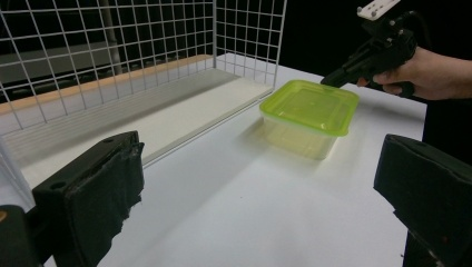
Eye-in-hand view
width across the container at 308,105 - 11.5 cm
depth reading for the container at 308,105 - 35.8 cm
